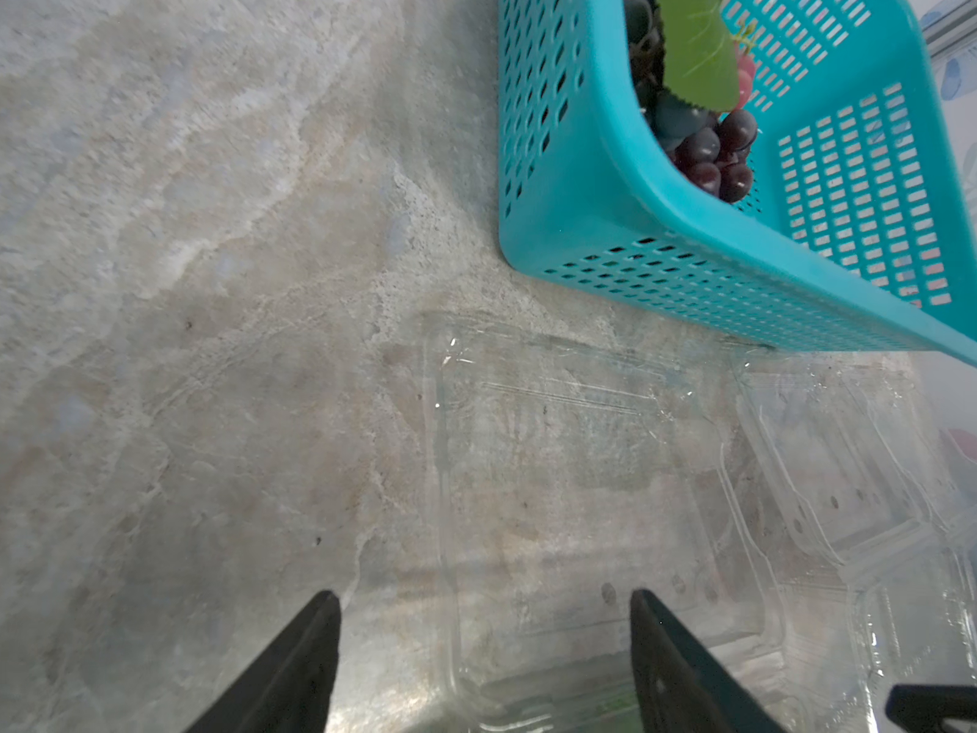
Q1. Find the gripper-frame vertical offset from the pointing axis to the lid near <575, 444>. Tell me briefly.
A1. Shift 3.5 cm down.

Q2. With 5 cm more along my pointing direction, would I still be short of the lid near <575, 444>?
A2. Yes

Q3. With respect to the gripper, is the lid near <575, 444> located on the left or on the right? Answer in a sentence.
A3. To reach the lid near <575, 444>, the hand has to go right.

